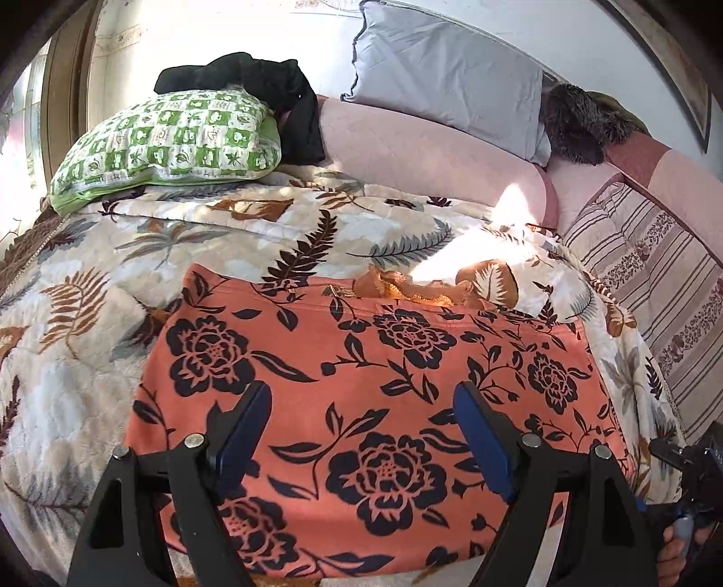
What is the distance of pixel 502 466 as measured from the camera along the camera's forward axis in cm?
6.3

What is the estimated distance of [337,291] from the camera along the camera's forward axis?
286 millimetres

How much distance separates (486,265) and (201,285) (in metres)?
0.428

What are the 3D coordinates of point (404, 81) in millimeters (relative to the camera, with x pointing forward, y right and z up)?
(513, 110, 572)

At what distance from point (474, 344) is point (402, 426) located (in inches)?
4.65

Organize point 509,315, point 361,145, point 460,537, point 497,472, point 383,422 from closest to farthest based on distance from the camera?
point 497,472, point 460,537, point 383,422, point 509,315, point 361,145

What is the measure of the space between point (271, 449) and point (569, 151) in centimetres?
107.3

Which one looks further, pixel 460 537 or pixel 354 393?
pixel 354 393

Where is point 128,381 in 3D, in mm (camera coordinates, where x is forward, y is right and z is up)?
(163, -191, -59)

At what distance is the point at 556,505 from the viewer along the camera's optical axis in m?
0.136

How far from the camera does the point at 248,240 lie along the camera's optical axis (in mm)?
345

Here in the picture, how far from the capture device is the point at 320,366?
19.9 cm

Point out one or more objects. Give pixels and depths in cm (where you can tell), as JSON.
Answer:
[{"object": "green checked pillow", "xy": [166, 139], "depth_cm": 31.2}, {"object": "grey pillow", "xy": [448, 86], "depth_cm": 52.0}, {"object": "leaf-print blanket", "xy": [68, 316]}, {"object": "pink bolster", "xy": [428, 159], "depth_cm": 54.3}]

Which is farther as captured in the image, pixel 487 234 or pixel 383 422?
pixel 487 234

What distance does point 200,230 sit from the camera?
33.9cm

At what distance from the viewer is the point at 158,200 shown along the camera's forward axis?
365mm

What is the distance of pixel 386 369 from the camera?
8.25 inches

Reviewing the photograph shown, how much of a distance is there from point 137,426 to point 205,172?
41.9cm
